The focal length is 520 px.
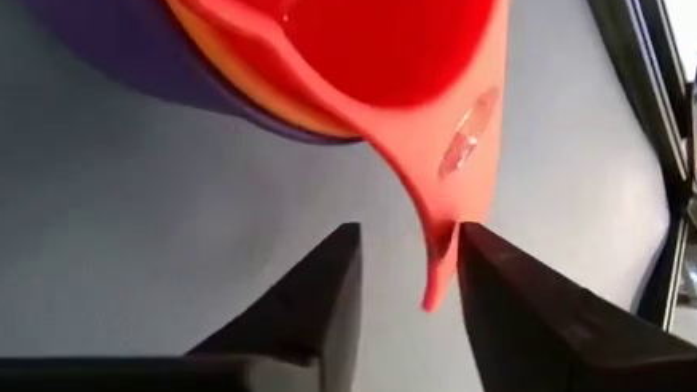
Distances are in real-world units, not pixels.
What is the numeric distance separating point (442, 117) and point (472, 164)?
1.8 centimetres

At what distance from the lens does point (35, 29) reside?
99 mm

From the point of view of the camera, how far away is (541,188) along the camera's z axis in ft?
0.81

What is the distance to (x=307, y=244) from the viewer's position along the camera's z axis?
0.15 m

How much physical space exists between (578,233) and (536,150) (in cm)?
6.5

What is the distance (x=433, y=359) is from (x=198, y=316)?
10.1 cm

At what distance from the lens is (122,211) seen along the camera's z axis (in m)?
0.11

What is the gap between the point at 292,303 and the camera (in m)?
0.07

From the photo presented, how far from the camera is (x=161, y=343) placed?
121mm

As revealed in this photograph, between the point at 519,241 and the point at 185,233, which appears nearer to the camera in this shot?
the point at 185,233

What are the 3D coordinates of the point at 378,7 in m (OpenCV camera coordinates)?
(0.007, -0.040, 0.109)

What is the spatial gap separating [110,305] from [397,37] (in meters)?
0.08

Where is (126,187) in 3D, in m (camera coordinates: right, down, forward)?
(-0.047, -0.002, 0.113)

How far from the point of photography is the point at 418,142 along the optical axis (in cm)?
9.4

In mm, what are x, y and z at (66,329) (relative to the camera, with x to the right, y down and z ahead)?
(-56, 26, 107)

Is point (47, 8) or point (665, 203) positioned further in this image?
point (665, 203)

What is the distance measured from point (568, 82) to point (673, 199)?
0.17 meters

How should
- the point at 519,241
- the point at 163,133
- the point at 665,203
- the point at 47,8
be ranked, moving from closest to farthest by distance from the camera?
1. the point at 47,8
2. the point at 163,133
3. the point at 519,241
4. the point at 665,203

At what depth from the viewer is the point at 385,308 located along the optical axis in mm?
175

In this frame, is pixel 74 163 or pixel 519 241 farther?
pixel 519 241

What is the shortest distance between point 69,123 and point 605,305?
101mm

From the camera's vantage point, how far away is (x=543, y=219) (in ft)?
0.82

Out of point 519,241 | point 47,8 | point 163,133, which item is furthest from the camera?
point 519,241
